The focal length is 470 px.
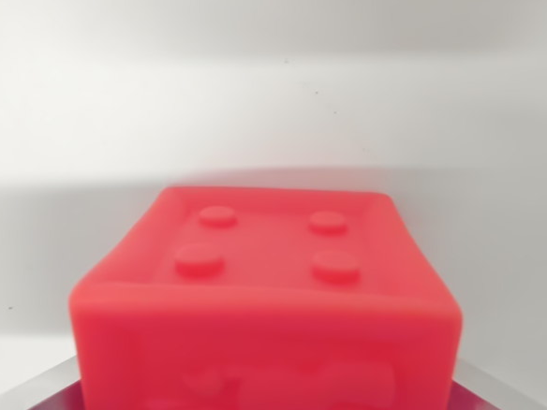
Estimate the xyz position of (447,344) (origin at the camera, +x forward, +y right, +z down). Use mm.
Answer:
(69, 25, 20)

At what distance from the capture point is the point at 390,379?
2.79 inches

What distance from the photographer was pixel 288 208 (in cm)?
10.2

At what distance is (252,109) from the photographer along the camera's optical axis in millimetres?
109

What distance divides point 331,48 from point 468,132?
0.121 ft

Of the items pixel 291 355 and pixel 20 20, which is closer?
pixel 291 355

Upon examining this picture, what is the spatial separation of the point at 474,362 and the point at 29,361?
119 millimetres

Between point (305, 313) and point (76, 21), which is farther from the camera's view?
point (76, 21)

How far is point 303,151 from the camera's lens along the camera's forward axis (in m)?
0.111

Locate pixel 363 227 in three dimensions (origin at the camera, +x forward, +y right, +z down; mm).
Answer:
(95, 18, 5)

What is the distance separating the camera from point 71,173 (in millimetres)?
114

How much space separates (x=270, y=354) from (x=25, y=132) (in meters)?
0.081

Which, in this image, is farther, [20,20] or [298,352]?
[20,20]

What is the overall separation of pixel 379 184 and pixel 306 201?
0.021 metres

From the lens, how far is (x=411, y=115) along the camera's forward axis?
0.354 feet

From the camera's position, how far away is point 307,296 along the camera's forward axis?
68 mm

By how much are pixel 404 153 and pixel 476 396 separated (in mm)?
54

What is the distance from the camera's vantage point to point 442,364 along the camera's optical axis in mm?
70

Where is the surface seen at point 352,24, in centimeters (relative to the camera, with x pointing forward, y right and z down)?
(10.3, 1.7, -3.9)

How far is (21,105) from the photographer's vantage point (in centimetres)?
11.0

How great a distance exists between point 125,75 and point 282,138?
0.125 feet
